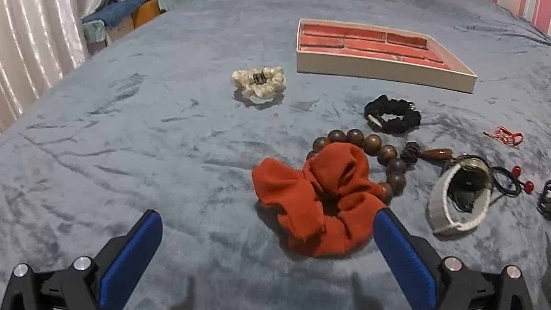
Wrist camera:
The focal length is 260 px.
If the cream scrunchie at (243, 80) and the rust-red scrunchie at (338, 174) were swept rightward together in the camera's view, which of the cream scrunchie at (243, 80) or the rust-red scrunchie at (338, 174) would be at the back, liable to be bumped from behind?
the cream scrunchie
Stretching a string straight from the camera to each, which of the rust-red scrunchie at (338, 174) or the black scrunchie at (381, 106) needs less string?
the rust-red scrunchie
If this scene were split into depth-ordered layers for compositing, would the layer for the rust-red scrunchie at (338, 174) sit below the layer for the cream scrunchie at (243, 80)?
no
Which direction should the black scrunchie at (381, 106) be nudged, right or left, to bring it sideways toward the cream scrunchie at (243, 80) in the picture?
left
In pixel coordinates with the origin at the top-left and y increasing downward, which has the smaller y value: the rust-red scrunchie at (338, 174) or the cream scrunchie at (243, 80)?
the cream scrunchie
